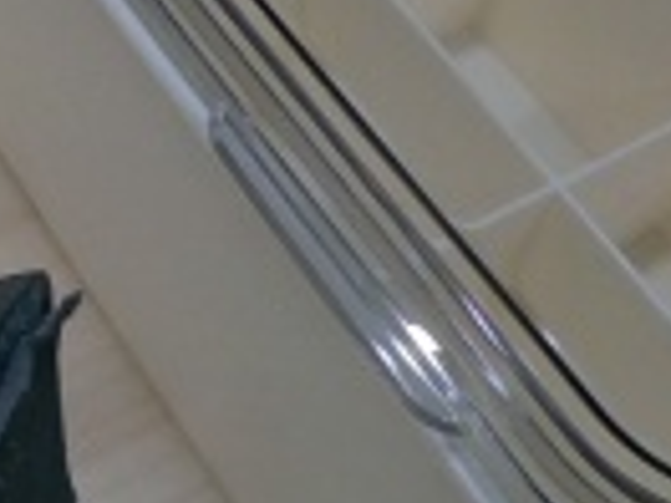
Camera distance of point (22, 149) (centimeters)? 18.7 cm
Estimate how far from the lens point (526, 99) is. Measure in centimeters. 24.4 cm
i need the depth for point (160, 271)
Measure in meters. 0.159 m
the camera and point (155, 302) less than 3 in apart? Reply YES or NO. NO
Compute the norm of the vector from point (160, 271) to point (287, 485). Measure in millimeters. 35 mm
